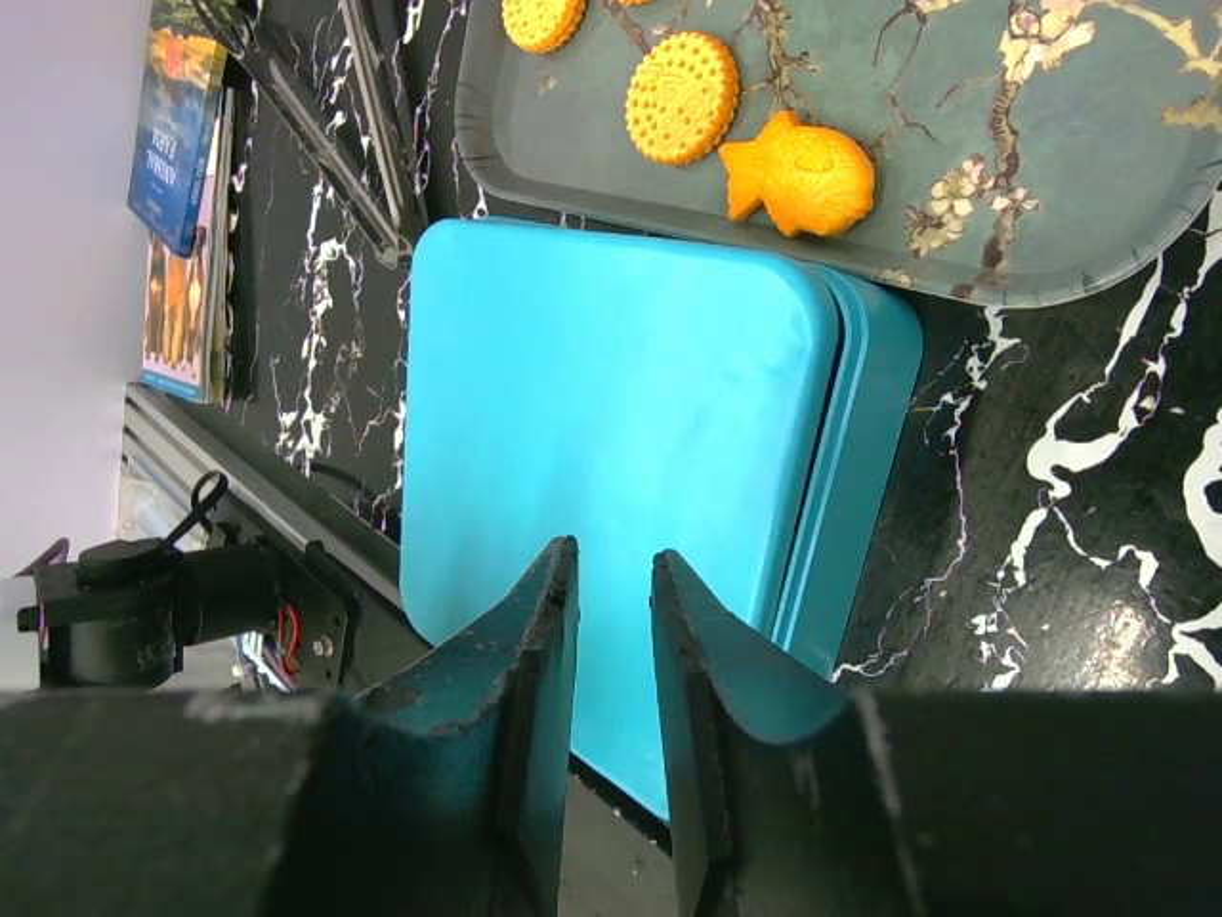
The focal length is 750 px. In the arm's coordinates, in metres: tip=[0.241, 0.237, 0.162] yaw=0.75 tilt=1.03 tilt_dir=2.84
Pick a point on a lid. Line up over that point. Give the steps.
Lid: at (617, 392)
Spot straight below the gripper: (807, 524)
Offset right in the picture ≈ -0.059 m
Offset up in the picture ≈ 0.040 m
Picture right, in the arm's axes = (cos(yaw), sin(yaw)) = (cos(0.75), sin(0.75)) = (0.732, 0.682)
Picture up, in the arm's axes = (-sin(yaw), cos(yaw)) = (-0.682, 0.732)
Move = offset right * picture right + offset up * picture up = -0.059 * (0.732, 0.682) + 0.040 * (-0.682, 0.732) = (-0.070, -0.011) m
New position = tip + move = (0.241, 0.237) + (-0.070, -0.011) = (0.171, 0.226) m
Distance to move = sqrt((-0.070)^2 + (-0.011)^2) = 0.071 m
Lined up to begin with (within 0.02 m)? 0.071 >= 0.02, so no
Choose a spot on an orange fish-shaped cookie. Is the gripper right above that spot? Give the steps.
Orange fish-shaped cookie: at (808, 172)
Spot straight below the gripper: (807, 524)
Offset right in the picture ≈ -0.015 m
Offset up in the picture ≈ 0.113 m
Picture right, in the arm's axes = (cos(yaw), sin(yaw)) = (cos(0.75), sin(0.75)) = (0.732, 0.682)
Picture up, in the arm's axes = (-sin(yaw), cos(yaw)) = (-0.682, 0.732)
Move = offset right * picture right + offset up * picture up = -0.015 * (0.732, 0.682) + 0.113 * (-0.682, 0.732) = (-0.088, 0.072) m
New position = tip + move = (0.241, 0.237) + (-0.088, 0.072) = (0.153, 0.309) m
Distance to move = sqrt((-0.088)^2 + 0.072^2) = 0.114 m
Lined up (within 0.02 m)? 0.114 >= 0.02, so no
